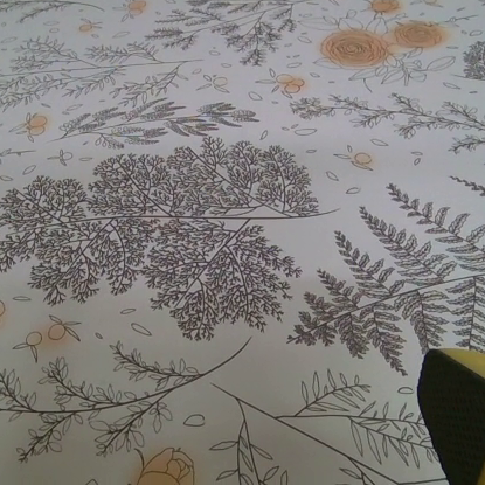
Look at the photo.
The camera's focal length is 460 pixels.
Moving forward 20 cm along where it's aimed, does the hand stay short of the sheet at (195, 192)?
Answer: No
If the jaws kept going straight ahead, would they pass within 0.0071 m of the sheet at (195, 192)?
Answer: No
